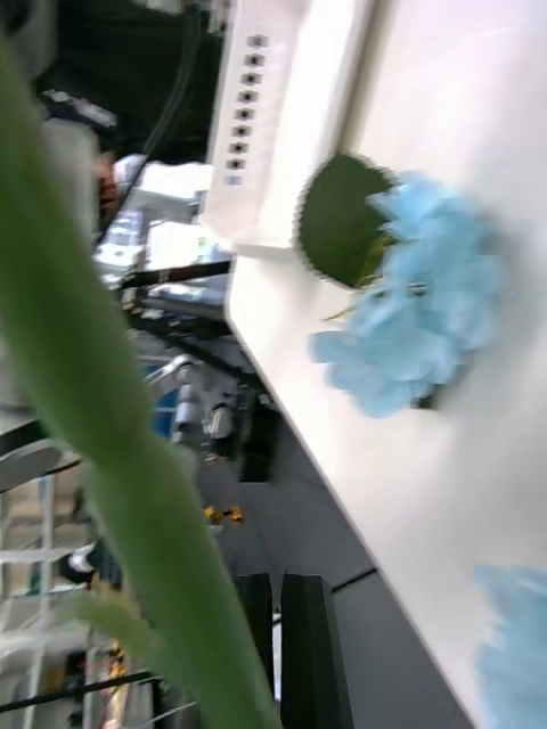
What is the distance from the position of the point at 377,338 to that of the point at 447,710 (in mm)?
1541

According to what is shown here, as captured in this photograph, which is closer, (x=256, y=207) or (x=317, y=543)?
(x=256, y=207)

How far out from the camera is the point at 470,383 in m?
0.32

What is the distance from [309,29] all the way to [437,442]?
0.63m

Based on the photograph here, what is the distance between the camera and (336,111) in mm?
503

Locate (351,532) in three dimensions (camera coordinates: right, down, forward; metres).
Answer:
(0.343, 0.683, 1.830)

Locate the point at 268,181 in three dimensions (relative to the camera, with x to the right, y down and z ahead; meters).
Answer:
(0.001, -0.313, 0.756)

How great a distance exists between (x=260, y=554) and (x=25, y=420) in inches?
103.03

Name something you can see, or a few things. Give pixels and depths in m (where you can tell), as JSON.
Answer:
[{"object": "white box", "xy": [258, 127], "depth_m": 0.718}, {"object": "green stem", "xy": [107, 456]}]

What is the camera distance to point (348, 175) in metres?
0.34

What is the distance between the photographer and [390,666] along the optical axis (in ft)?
5.16

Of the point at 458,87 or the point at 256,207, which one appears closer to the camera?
the point at 458,87

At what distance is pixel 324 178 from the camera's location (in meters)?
0.35

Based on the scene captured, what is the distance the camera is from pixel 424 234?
0.911 feet

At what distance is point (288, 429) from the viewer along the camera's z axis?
2478 millimetres

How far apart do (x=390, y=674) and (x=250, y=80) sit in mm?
1834

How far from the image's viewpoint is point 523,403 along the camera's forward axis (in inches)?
11.03

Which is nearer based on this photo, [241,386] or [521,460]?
[521,460]
